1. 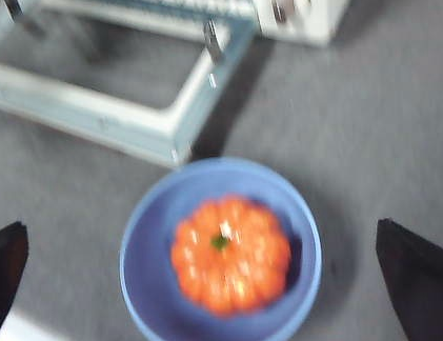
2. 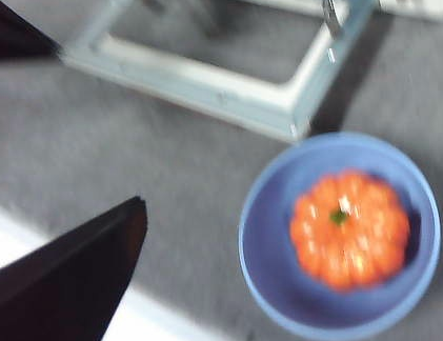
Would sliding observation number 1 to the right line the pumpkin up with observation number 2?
Yes
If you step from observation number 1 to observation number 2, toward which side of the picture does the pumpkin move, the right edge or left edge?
Right edge
